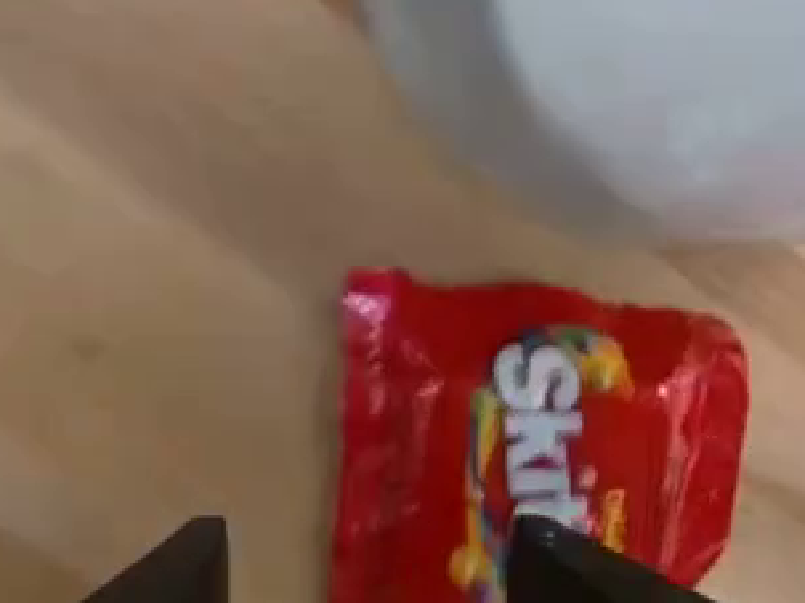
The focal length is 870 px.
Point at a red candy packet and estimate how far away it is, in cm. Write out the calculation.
Position in the image: (545, 402)
Edge pixels: (340, 504), (726, 536)
Span in pixels = sqrt((726 - 340)^2 + (536 - 504)^2) = 387 px
Real span ≈ 6.9 cm
Distance = focal length * real span / span in pixels = 870 * 6.9 / 387 = 15.5 cm
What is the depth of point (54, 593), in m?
0.14
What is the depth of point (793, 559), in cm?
16.1
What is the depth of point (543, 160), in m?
0.15
